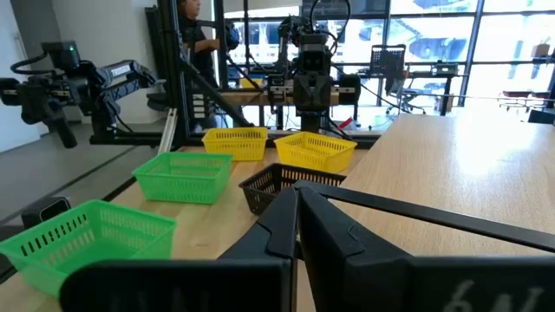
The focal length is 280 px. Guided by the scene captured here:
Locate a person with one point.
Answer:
(192, 35)

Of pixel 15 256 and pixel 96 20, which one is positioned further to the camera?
pixel 96 20

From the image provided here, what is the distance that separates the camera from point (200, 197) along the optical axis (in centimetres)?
48.0

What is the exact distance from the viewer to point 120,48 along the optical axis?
3085 millimetres

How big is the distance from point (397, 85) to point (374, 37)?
56.7 cm

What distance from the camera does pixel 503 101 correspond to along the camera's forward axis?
104.96 inches

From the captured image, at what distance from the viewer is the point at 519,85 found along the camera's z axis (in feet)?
8.843

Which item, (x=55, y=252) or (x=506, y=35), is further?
(x=506, y=35)

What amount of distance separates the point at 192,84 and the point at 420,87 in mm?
2395

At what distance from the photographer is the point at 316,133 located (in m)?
0.743

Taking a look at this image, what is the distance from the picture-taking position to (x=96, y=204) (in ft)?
1.254

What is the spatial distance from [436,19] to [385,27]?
1.550 ft

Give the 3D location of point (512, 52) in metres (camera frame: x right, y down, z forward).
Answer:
(2.206, -0.970, 2.621)

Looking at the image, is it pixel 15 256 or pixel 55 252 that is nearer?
pixel 15 256

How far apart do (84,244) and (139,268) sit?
16.84 inches

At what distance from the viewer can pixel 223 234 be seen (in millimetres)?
404

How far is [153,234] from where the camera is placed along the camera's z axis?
0.349m

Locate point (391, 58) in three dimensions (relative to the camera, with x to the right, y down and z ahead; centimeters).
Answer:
(101.0, -85.3, 246.2)
